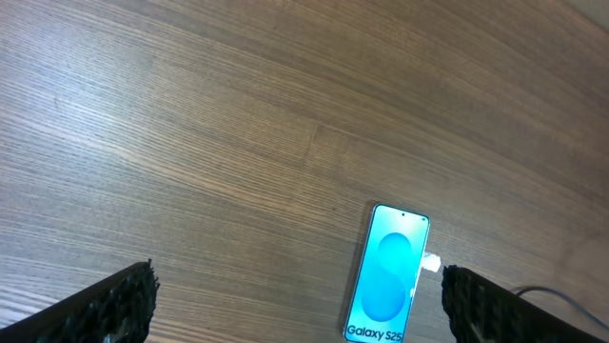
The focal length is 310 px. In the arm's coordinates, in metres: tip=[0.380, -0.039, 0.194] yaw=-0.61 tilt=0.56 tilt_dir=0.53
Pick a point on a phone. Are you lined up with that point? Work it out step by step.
Phone: at (398, 228)
Going straight down, the gripper lands at: (247, 217)
Offset right in the image ≈ 0.159 m
Offset up in the image ≈ -0.013 m
Image right, in the arm's axes = (cos(yaw), sin(yaw)) = (cos(-0.61), sin(-0.61)) = (0.820, -0.573)
Image up, in the arm's axes = (-sin(yaw), cos(yaw)) = (0.573, 0.820)
Move = offset right * image right + offset up * image up = 0.159 * (0.820, -0.573) + (-0.013) * (0.573, 0.820) = (0.123, -0.102) m
New position = tip + move = (0.380, -0.039) + (0.123, -0.102) = (0.503, -0.141) m
Length of the move = sqrt(0.123^2 + (-0.102)^2) = 0.160 m
Lined up (within 0.02 m)? 0.160 >= 0.02, so no
